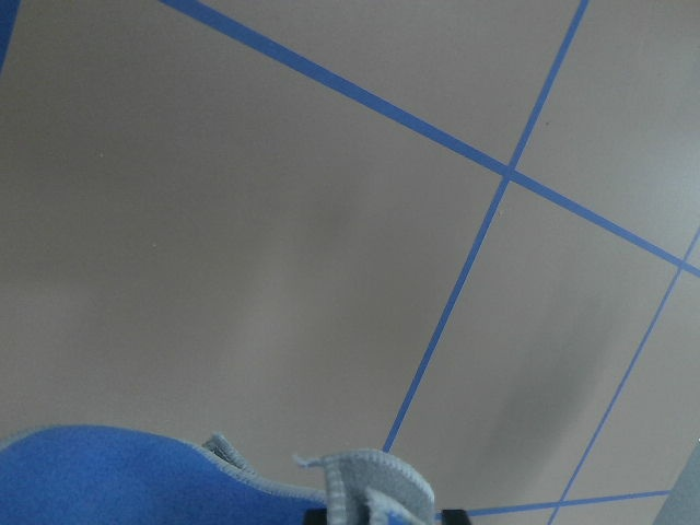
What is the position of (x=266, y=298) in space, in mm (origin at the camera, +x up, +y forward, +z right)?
(-25, 392, -65)

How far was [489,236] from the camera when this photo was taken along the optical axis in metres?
0.495

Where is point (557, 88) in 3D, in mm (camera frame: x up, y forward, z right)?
(165, 472, 192)

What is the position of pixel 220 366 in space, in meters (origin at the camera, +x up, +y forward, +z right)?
(-0.078, 0.392, -0.100)

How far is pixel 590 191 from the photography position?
21.64 inches

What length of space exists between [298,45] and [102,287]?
204 millimetres

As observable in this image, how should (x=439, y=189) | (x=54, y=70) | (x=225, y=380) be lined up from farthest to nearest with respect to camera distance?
(x=439, y=189) > (x=225, y=380) > (x=54, y=70)

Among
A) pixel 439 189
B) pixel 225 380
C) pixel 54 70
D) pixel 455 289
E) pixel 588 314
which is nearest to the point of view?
pixel 54 70

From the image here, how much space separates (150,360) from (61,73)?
192mm

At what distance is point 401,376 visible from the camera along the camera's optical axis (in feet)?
1.637

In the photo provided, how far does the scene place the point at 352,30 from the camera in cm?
35.4

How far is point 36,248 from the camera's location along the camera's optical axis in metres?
0.301

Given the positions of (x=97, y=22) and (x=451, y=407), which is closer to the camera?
(x=97, y=22)

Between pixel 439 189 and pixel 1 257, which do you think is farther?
pixel 439 189

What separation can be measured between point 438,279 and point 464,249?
0.125 feet

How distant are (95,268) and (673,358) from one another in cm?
83.7

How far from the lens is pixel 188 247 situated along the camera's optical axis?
348mm

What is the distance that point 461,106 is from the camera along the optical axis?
423 mm

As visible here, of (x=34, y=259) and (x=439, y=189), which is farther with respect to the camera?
(x=439, y=189)

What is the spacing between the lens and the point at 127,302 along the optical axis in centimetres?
33.9

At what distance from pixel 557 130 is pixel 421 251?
183 mm

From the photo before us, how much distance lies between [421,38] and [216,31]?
15.7 centimetres

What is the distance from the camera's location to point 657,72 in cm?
54.0
